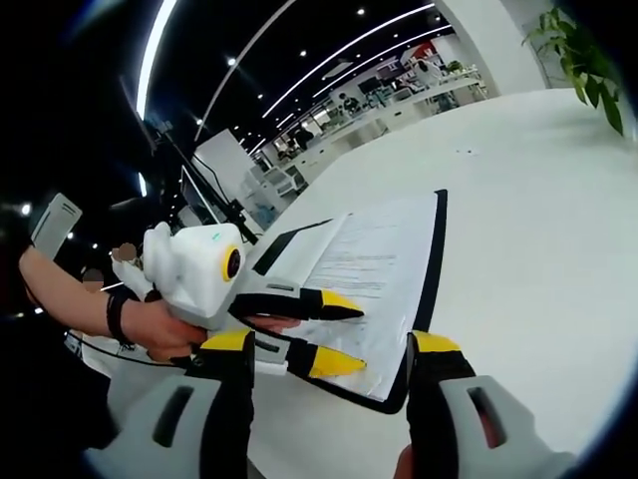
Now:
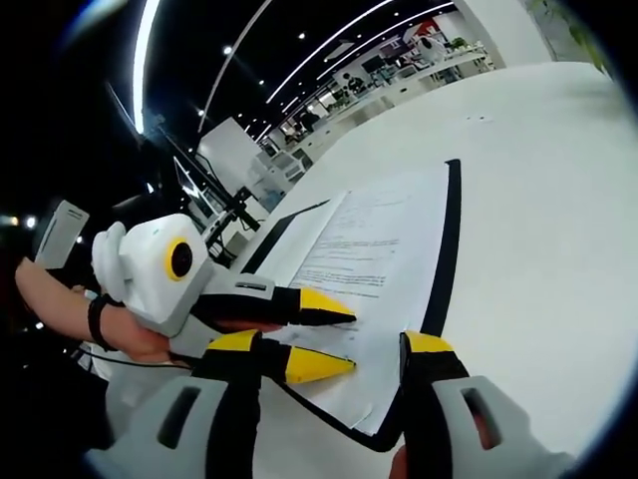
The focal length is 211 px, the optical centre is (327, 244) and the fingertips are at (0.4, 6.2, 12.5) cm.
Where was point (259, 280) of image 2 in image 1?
[287, 283]
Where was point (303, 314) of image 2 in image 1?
[324, 310]
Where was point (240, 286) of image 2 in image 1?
[271, 287]
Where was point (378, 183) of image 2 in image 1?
[376, 207]
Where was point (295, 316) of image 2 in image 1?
[316, 312]
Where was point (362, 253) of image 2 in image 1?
[365, 265]
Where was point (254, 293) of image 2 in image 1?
[284, 293]
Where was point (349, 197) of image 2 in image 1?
[350, 219]
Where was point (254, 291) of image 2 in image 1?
[284, 292]
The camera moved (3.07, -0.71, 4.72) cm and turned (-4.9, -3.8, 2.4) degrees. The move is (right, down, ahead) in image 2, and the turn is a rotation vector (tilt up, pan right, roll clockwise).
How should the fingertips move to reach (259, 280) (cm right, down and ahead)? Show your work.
Match in image 1: (287, 283)
Lens distortion: small
Without the rotation = (287, 283) rotated by (4.9, 3.8, -2.4) degrees = (303, 266)
Disparity in x = 303 - 259 = 44 px
Pixels from centre = 303 - 327 = -24 px
Depth = (focal length · move right - pixels from centre · move ahead) / disparity = (211 · 3.07 - (-24) · 4.72) / 44 = (647.77 - (-113.28)) / 44 = 761.05 / 44 = 17.3 cm
Right of the camera ≈ -5.8 cm
Down from the camera ≈ 3.1 cm
Offset = (right, down, depth) - fingertips = (-5.8, 3.1, 17.3) - (0.4, 6.2, 12.5) = (-6.2, -3.1, 4.8) cm
Between the fingers? no
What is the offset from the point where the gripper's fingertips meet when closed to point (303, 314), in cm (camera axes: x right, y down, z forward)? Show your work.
Match in image 1: (324, 310)
Lens distortion: small
Without the rotation = (324, 310) rotated by (4.9, 3.8, -2.4) degrees = (340, 291)
Disparity in x = 340 - 303 = 37 px
Pixels from centre = 340 - 327 = 13 px
Depth = (focal length · move right - pixels from centre · move ahead) / disparity = (211 · 3.07 - 13 · 4.72) / 37 = (647.77 - 61.36) / 37 = 586.41 / 37 = 15.8 cm
Right of the camera ≈ -1.9 cm
Down from the camera ≈ 5.5 cm
Offset = (right, down, depth) - fingertips = (-1.9, 5.5, 15.8) - (0.4, 6.2, 12.5) = (-2.3, -0.7, 3.3) cm
Between the fingers? no
